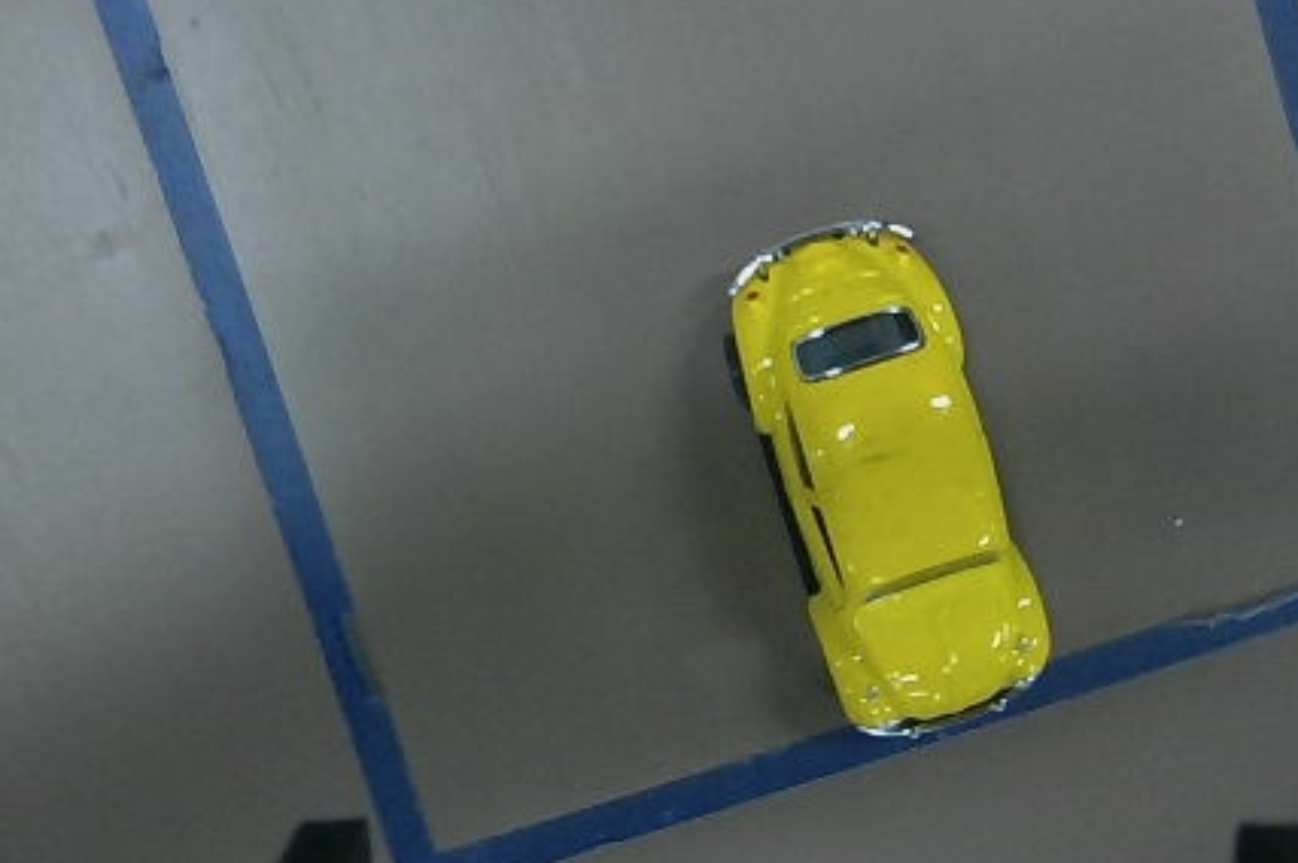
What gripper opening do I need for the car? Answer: 4.3 centimeters
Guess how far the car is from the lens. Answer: Roughly 27.6 centimeters from the viewpoint.
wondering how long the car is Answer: I'd say 10.2 centimeters.
